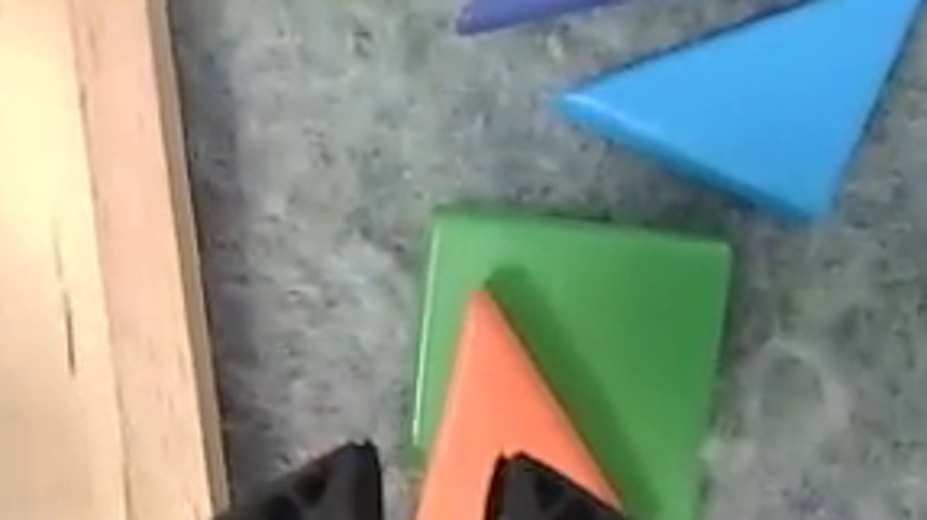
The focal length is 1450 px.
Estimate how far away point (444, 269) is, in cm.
17.3
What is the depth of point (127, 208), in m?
0.178
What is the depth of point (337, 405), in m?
0.182
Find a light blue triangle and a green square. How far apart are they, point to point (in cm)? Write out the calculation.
Light blue triangle: pixel (760, 104), depth: about 17.4 cm
Green square: pixel (615, 311), depth: about 17.2 cm
Difference across the image: about 3.0 cm
Depth difference = 17.4 - 17.2 = 0.2 cm
Straight-line distance = sqrt(difference across the image^2 + depth difference^2) = sqrt(3.0^2 + 0.2^2) = 3.0 cm
